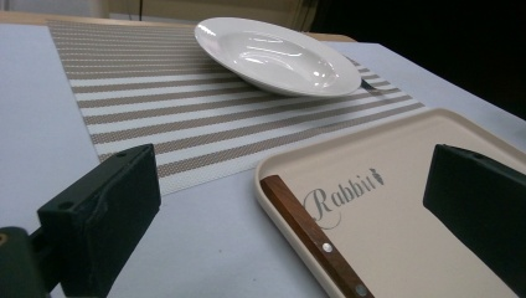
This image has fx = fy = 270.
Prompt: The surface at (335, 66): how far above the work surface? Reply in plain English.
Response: Its height is 28 mm.

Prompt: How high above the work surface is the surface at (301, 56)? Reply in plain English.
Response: It's 16 mm up.

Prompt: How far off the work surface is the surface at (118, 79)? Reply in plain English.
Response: Its height is 0 mm.

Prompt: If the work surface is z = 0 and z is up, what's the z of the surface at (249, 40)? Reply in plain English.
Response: It's 19 mm up.

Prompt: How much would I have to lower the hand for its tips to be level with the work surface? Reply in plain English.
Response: The drop is 73 mm.

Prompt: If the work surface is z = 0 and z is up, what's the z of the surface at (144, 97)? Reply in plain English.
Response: It's 0 mm up.

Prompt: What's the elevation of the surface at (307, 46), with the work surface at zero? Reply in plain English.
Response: Its height is 28 mm.

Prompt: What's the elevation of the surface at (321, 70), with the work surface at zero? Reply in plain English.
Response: It's 17 mm up.

